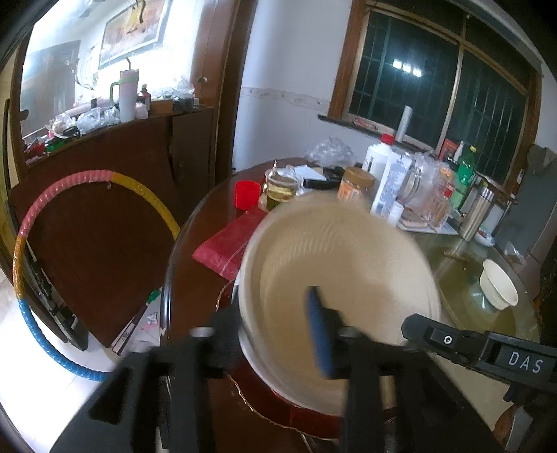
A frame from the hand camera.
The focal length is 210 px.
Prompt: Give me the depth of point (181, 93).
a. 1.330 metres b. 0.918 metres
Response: b

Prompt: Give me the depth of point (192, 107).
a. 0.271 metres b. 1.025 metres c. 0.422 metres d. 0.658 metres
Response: b

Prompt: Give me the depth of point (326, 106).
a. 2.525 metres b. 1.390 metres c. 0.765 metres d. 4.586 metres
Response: b

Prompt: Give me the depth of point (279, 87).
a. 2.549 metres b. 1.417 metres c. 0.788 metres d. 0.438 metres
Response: b

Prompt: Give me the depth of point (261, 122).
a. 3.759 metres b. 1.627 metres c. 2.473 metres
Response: b

